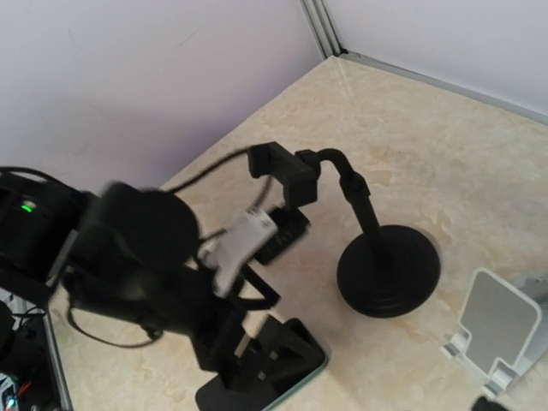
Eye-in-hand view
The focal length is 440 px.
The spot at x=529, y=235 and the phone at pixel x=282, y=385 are 302 millimetres apart.
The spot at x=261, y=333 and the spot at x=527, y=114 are 474 millimetres apart.
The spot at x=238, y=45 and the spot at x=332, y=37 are 205 millimetres apart.
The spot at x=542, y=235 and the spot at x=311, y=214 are 284 millimetres apart.
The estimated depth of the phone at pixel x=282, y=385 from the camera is 420 millimetres.
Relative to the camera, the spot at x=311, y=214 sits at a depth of 578 millimetres.
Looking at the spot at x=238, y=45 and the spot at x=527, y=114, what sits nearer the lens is the spot at x=527, y=114.
